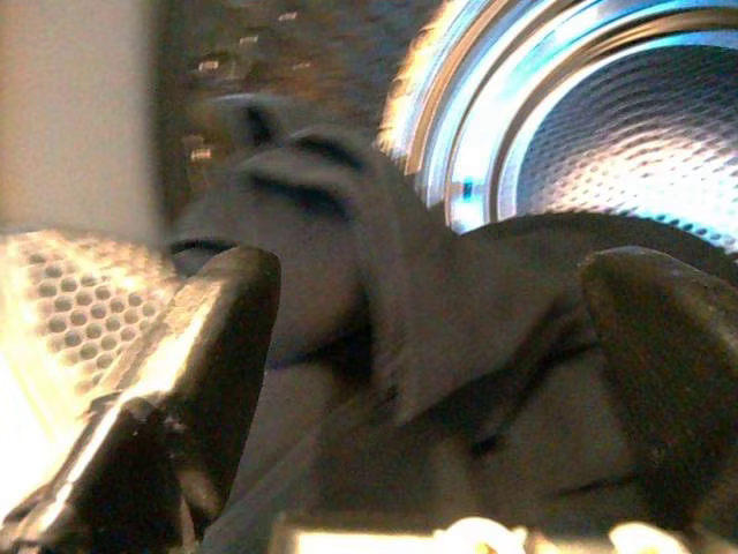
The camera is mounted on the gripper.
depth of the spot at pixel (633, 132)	0.507m.
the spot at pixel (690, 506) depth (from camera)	0.066m.
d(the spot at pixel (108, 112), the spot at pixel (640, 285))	0.257m.
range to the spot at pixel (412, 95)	0.512m.
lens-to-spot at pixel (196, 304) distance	0.066m.
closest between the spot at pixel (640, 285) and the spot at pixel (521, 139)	The spot at pixel (640, 285).
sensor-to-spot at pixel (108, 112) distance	0.239m.
